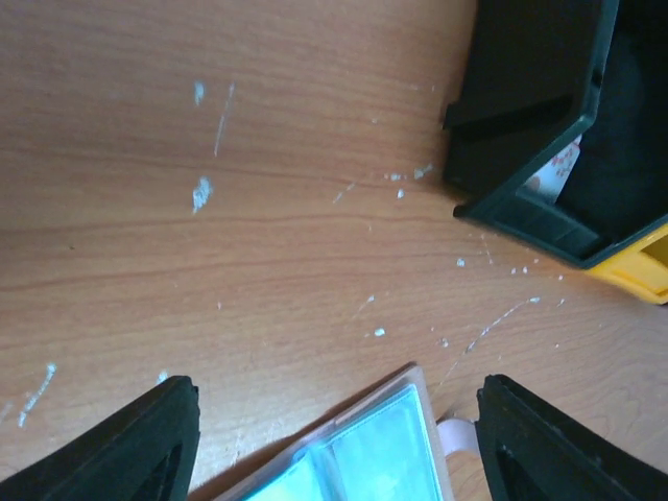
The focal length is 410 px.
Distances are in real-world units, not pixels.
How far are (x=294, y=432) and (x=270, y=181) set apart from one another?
112 millimetres

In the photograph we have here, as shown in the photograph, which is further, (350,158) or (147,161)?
(350,158)

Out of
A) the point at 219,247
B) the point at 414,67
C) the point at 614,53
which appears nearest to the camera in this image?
the point at 219,247

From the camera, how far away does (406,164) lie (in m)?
0.212

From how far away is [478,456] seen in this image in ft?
0.842

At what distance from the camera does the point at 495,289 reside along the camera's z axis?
10.05 inches

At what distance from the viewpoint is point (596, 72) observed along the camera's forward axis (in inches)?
6.20

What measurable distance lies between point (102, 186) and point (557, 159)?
253mm

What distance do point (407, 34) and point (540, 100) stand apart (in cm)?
7.7

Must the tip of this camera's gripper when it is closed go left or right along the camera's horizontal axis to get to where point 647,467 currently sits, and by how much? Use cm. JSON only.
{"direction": "right", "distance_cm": 4.2}

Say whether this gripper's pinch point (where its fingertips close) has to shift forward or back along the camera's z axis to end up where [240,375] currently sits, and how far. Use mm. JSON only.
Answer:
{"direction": "forward", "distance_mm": 73}

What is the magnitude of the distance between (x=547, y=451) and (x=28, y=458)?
0.499ft

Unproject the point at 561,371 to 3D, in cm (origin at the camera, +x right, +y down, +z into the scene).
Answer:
(17.2, 8.9, 30.1)

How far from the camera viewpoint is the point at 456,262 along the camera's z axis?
0.772 feet

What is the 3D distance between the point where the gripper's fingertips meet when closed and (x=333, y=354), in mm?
99

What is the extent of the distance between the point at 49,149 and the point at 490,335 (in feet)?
0.798

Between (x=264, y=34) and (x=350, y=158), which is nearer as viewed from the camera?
(x=264, y=34)

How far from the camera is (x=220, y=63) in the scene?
0.158 metres

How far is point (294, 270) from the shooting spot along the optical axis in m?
0.180

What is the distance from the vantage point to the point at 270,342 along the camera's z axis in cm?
17.5

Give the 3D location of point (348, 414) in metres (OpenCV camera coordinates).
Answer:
(0.008, 0.078, 0.194)

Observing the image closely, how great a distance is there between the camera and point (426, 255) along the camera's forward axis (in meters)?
0.222

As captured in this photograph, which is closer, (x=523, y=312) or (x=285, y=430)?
(x=285, y=430)

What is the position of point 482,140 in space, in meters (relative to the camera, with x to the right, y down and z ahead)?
(0.076, -0.055, 0.203)

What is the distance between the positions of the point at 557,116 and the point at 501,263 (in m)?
0.112

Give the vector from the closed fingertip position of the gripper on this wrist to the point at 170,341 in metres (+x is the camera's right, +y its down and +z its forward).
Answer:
(-0.062, -0.001, 0.058)

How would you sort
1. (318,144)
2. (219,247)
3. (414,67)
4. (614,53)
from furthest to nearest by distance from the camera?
(614,53)
(414,67)
(318,144)
(219,247)
